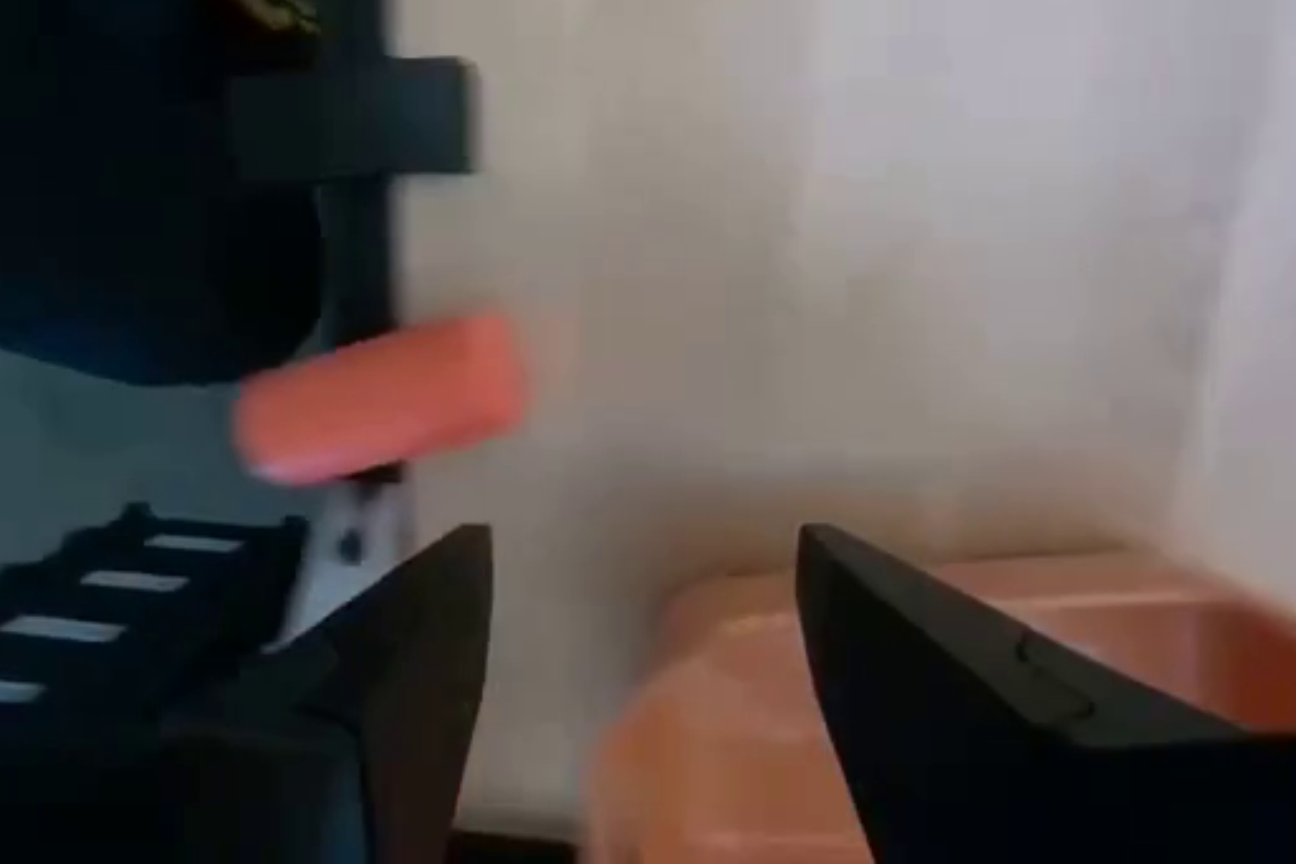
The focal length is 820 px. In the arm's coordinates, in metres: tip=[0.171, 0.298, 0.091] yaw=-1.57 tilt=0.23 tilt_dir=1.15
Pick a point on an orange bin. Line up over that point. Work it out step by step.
Orange bin: pixel (749, 733)
Spot straight below the gripper: (694, 390)
Offset right in the picture ≈ 0.018 m
Offset up in the picture ≈ -0.088 m
Picture right, in the arm's axes = (cos(yaw), sin(yaw)) = (cos(-1.57), sin(-1.57)) = (0.001, -1.000)
Picture up, in the arm's axes = (-sin(yaw), cos(yaw)) = (1.000, 0.001)
Move = offset right · picture right + offset up · picture up = 0.018 · (0.001, -1.000) + (-0.088) · (1.000, 0.001) = (-0.088, -0.018) m
New position = tip + move = (0.171, 0.298) + (-0.088, -0.018) = (0.083, 0.280) m
Distance to move = √((-0.088)² + (-0.018)²) = 0.090 m
Lined up before the move (within 0.02 m)? 0.090 ≥ 0.02, so no
